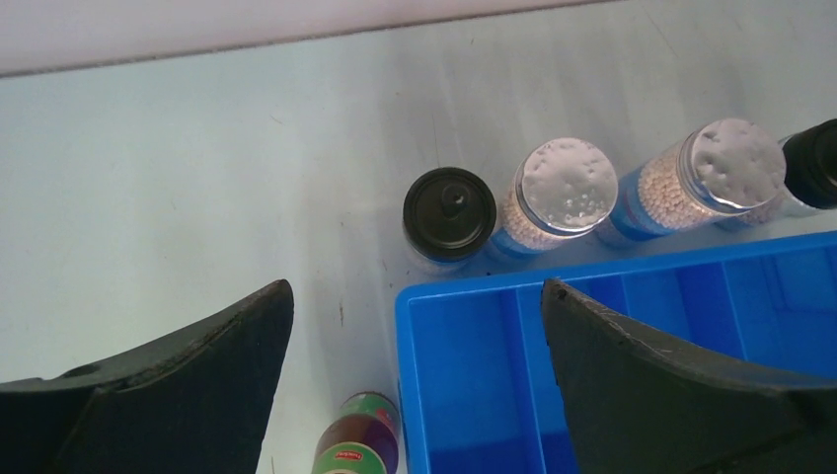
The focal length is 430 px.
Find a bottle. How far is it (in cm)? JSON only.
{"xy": [716, 175], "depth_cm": 24.6}
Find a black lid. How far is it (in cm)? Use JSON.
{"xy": [448, 201], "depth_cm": 24.2}
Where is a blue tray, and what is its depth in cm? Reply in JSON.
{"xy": [490, 392], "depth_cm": 36.0}
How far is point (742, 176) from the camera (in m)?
0.25
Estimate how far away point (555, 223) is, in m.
0.24
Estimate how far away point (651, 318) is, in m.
0.37
